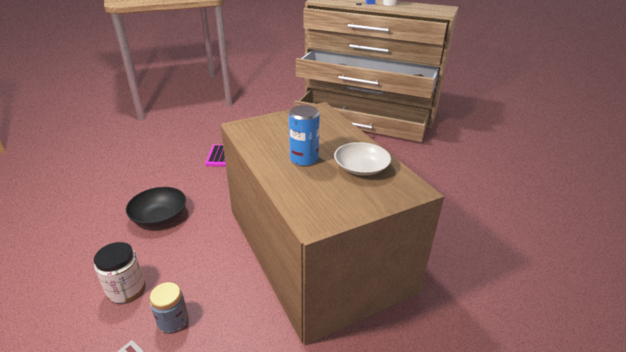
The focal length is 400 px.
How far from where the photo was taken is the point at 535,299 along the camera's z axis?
97.5 centimetres

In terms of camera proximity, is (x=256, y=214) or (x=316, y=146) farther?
(x=256, y=214)

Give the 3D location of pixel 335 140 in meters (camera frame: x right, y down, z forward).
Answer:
(0.055, -0.089, 1.002)

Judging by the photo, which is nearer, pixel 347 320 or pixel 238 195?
pixel 347 320

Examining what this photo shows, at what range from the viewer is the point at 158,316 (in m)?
0.853

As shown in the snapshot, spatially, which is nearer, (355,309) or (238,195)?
(355,309)

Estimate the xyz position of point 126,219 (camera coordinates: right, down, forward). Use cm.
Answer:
(-55.2, 13.0, 119.5)

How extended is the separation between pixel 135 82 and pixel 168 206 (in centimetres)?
67.0

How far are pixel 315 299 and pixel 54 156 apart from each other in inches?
47.47

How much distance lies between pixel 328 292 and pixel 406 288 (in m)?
0.234

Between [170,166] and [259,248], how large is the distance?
60.0cm

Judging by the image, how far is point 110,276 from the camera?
0.892 meters

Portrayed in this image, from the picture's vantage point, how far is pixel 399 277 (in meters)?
0.906

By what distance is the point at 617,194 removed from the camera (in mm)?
1329

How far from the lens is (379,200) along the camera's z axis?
0.806m

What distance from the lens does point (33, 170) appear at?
139.8 centimetres

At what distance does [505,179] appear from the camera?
1.393 m
